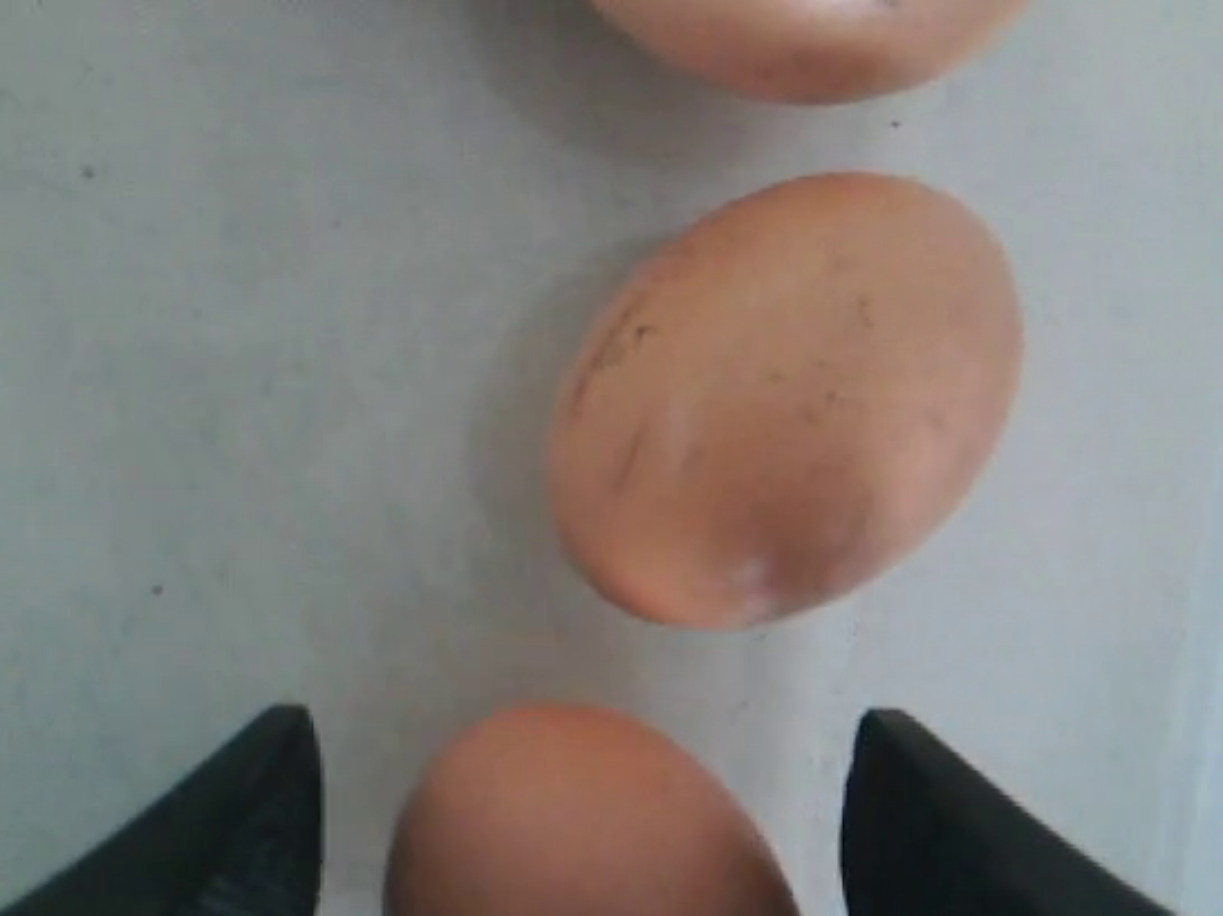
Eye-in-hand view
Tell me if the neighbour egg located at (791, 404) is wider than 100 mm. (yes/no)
no
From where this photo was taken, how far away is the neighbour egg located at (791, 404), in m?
0.105 m
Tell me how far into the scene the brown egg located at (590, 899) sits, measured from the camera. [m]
0.101 m
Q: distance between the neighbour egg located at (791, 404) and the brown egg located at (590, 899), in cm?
5.0 cm
